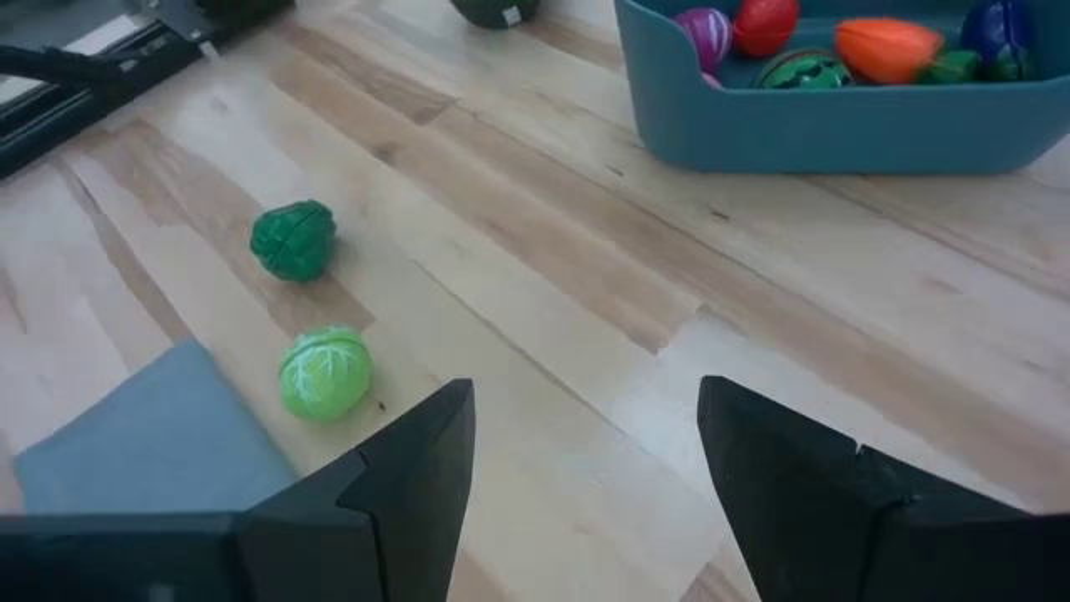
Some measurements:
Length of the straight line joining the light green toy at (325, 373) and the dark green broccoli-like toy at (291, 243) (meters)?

About 0.103 m apart.

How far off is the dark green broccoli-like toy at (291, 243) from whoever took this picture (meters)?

Its depth is about 0.335 m.

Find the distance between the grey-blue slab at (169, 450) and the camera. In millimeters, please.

About 296 mm from the camera.

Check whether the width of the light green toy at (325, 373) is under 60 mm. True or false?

true

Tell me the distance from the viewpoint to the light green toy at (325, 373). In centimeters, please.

I'd estimate 27.8 cm.

